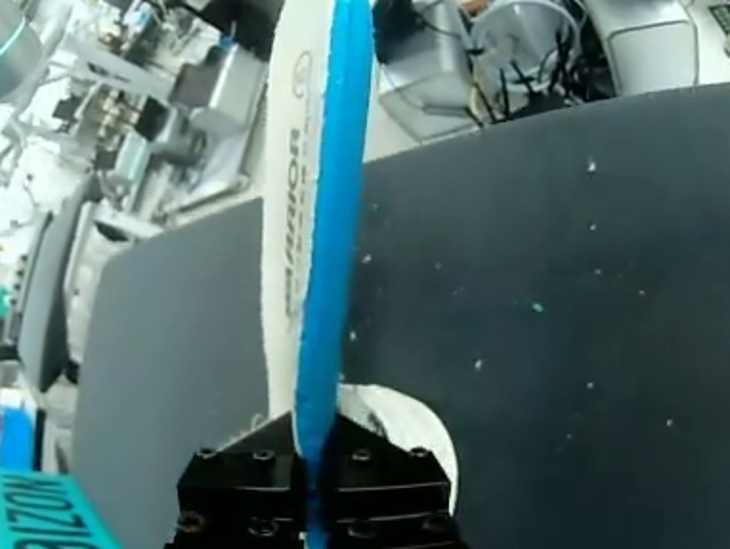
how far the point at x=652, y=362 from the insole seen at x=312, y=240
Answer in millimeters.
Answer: I get 133 millimeters.
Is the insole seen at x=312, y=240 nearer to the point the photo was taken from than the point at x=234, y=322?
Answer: yes
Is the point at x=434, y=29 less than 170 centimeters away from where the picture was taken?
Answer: yes
